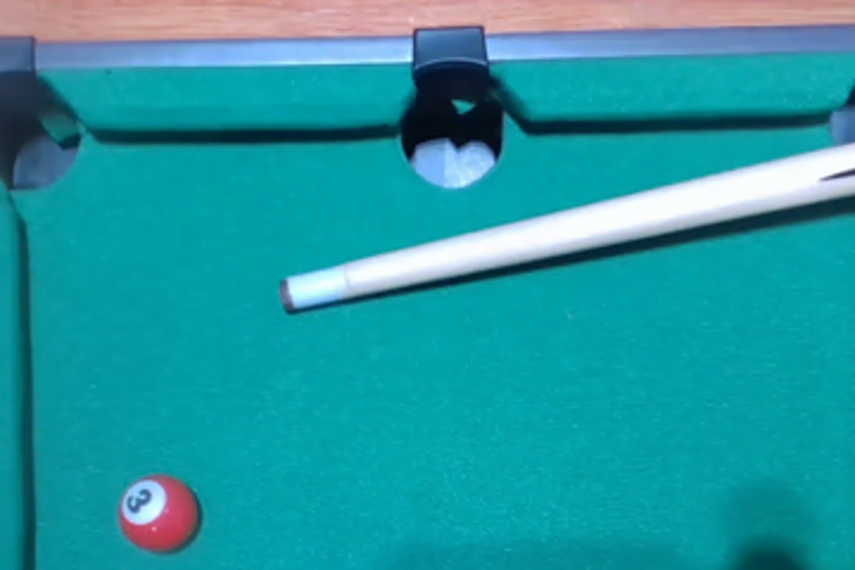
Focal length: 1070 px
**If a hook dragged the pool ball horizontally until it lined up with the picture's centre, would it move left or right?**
right

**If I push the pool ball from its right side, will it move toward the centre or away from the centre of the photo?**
away from the centre

